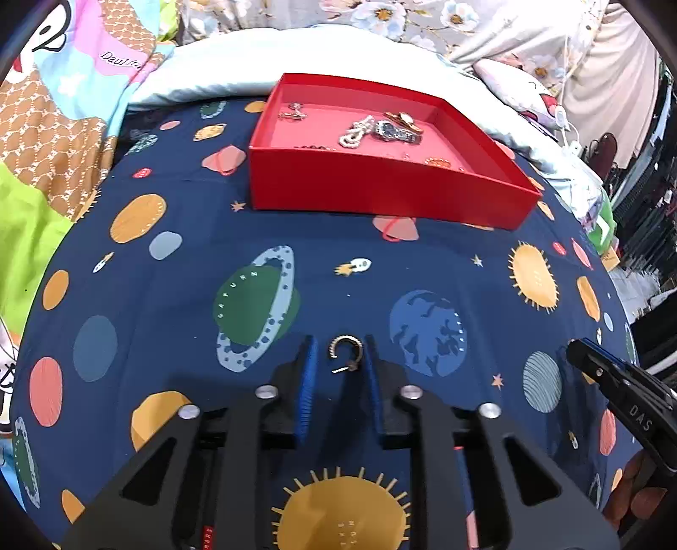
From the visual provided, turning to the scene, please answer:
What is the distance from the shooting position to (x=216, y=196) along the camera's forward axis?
17.7 cm

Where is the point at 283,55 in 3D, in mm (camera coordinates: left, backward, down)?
(113, -382, -448)

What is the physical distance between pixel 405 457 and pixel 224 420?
88 mm

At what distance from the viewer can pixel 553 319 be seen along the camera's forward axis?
16.3cm

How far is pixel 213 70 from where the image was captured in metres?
0.291

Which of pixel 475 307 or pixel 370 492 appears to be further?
pixel 475 307

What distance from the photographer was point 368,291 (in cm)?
15.1

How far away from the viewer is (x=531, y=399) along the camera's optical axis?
12.3 centimetres

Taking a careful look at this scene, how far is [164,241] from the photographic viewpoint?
5.78 inches

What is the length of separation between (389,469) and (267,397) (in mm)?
76

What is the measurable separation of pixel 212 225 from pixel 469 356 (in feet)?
0.607

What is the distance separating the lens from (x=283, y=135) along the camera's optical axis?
24.0 centimetres

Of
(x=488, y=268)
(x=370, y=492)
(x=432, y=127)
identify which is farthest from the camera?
(x=432, y=127)

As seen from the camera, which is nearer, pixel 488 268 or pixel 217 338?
pixel 217 338

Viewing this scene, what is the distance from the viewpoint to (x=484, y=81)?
736 millimetres

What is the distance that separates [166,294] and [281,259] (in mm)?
73

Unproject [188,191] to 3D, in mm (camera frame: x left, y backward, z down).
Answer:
(121, -177, -68)

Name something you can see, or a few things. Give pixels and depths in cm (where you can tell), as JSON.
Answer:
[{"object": "red box", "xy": [380, 190], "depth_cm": 16.6}, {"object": "silver watch", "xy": [395, 131], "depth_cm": 26.6}, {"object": "pearl bracelet", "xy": [355, 132]}, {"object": "gold hoop earring", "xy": [344, 354]}]
